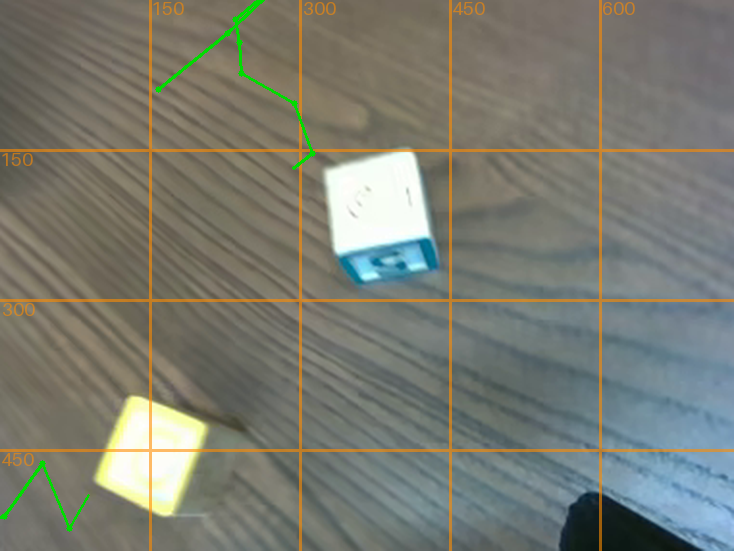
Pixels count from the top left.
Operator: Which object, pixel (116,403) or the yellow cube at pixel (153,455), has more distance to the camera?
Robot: pixel (116,403)
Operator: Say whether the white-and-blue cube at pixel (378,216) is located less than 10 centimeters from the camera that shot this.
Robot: nope
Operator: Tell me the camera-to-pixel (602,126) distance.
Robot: 22.5 centimeters
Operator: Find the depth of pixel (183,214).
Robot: 25.1 centimeters
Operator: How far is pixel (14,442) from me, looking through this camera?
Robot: 23.4 centimeters
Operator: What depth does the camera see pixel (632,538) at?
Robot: 8.0 centimeters
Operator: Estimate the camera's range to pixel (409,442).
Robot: 20.2 centimeters
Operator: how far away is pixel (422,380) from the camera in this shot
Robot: 20.8 centimeters
